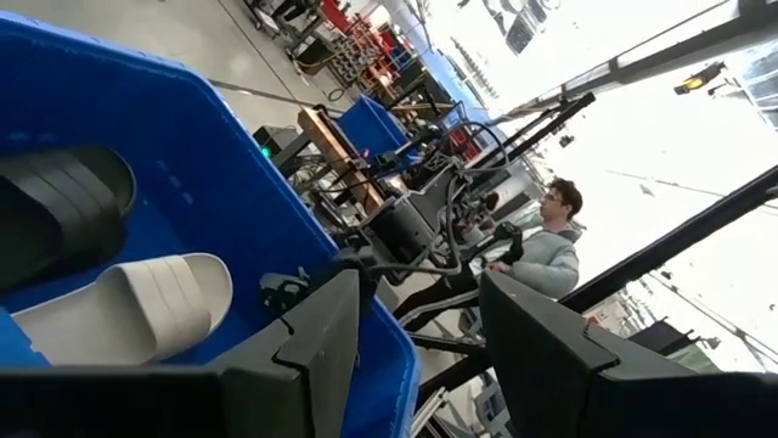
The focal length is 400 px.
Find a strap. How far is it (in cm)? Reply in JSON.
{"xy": [163, 285], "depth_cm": 39.5}
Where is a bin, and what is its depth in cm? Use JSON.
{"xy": [92, 93], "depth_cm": 46.3}
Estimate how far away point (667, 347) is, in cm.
277.5
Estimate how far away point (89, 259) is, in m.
0.435
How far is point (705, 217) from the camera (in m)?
0.710
